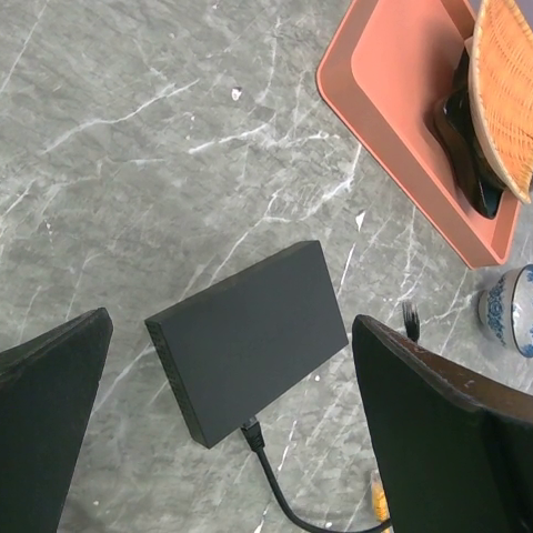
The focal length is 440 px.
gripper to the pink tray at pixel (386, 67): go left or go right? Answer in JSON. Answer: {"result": "right"}
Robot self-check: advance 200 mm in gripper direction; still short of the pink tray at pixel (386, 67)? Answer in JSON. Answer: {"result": true}
